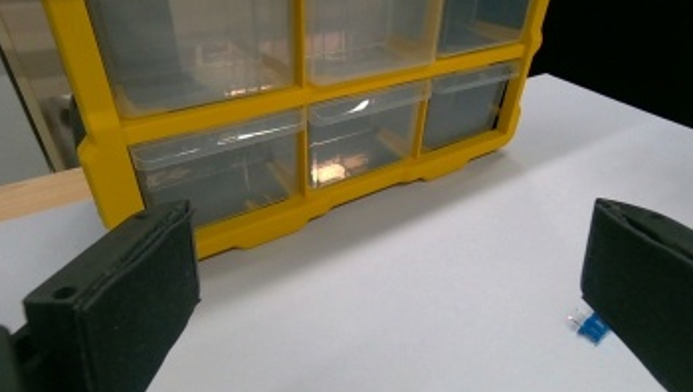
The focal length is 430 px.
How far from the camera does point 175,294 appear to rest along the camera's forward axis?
0.271 ft

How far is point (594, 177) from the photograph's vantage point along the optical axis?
44.8 cm

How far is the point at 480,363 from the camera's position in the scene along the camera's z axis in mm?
266

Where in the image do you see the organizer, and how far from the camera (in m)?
(303, 84), 0.295 m

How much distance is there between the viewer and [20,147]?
1.215 meters

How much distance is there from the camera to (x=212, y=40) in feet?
0.825

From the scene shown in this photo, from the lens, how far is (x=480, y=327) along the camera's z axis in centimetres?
28.8

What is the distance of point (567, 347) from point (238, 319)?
21.6cm

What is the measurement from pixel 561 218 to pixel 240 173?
284 millimetres

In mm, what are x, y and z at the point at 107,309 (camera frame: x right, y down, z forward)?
(-35, 17, 63)

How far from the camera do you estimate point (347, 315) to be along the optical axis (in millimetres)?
291

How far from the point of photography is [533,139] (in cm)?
50.9

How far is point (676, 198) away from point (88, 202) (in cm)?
55.7

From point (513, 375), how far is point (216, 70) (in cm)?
26.0

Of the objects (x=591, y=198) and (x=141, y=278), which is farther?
(x=591, y=198)

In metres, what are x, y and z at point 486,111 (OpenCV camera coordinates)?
(0.145, -0.088, 0.446)

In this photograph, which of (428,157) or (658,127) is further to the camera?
(658,127)

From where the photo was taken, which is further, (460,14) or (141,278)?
(460,14)
